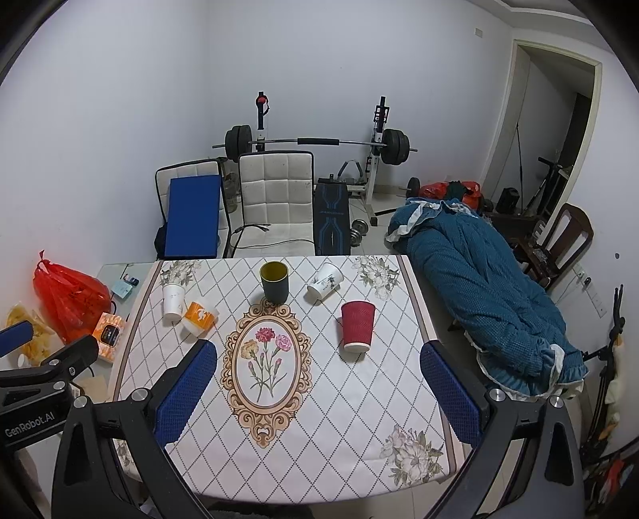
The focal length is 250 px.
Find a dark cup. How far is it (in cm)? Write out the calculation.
Position in the image: (274, 272)
Opposite edges: (273, 261), (274, 304)
Size in pixels = √((274 - 273)² + (304 - 261)²) = 43 px
True size ≈ 11.5 cm
Distance from the camera = focal length × true size / size in pixels = 250 × 11.5 / 43 = 66.9 cm
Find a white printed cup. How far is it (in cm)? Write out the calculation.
Position in the image: (329, 276)
Opposite edges: (310, 294), (337, 267)
Size in pixels = √((337 - 310)² + (294 - 267)²) = 38 px
True size ≈ 10.1 cm
Distance from the camera = focal length × true size / size in pixels = 250 × 10.1 / 38 = 66.4 cm
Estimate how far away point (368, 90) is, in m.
1.668
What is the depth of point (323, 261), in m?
0.772
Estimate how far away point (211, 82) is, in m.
1.476
